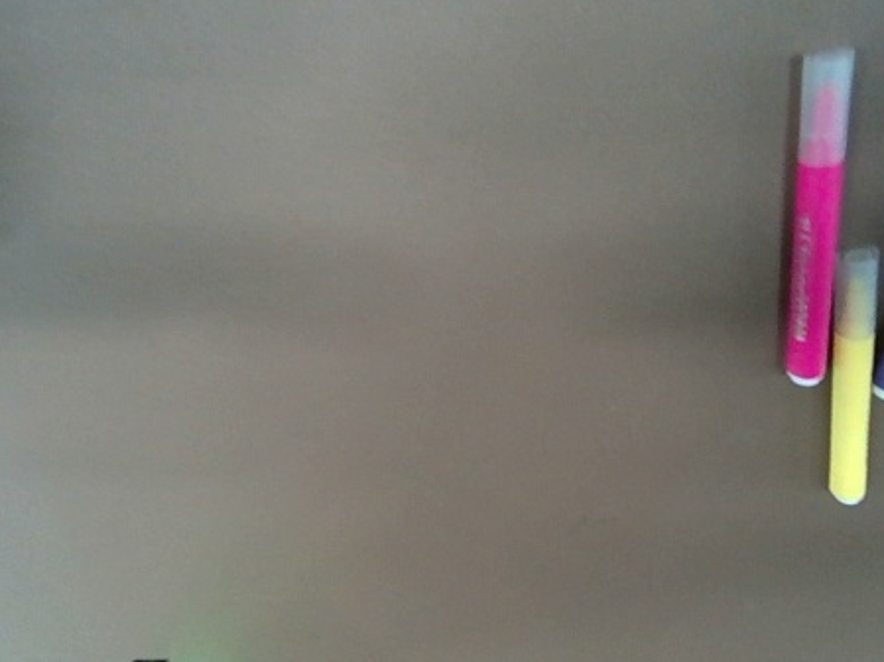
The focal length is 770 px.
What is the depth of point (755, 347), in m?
0.322
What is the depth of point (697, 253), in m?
0.298
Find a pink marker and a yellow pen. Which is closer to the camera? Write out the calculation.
Pink marker: pixel (829, 69), depth ≈ 25.1 cm
Yellow pen: pixel (857, 268), depth ≈ 29.1 cm
Compare the depths: 25.1 < 29.1
Answer: pink marker
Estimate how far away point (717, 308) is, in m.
0.312
